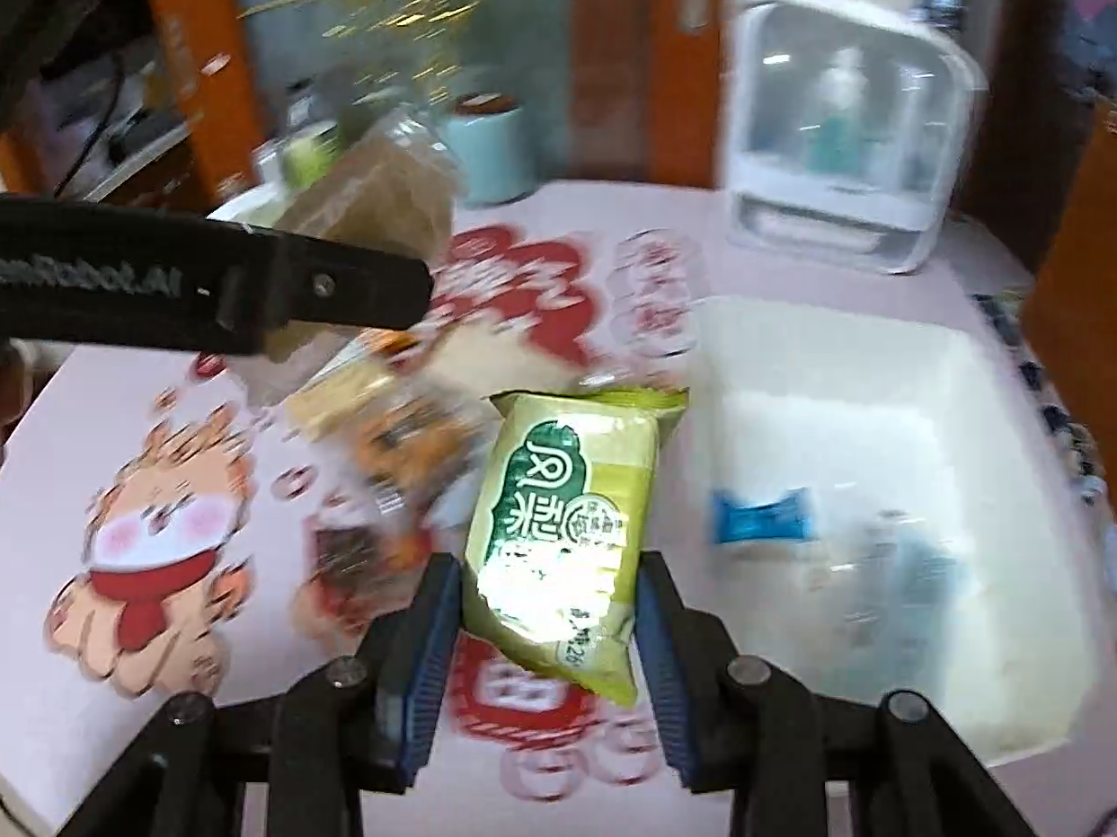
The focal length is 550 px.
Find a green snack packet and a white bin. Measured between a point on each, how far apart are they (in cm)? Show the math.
Green snack packet: pixel (562, 524), depth ≈ 11.9 cm
White bin: pixel (993, 452), depth ≈ 30.0 cm
Difference across the image ≈ 32.1 cm
Depth difference = 30.0 - 11.9 = 18.1 cm
Straight-line distance = √(difference across the image² + depth difference²) = √(32.1² + 18.1²) = 36.9 cm
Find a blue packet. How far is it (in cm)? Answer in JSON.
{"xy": [764, 515], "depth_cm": 33.1}
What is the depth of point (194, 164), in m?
1.461
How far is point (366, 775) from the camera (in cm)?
6.3
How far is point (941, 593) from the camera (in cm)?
26.7
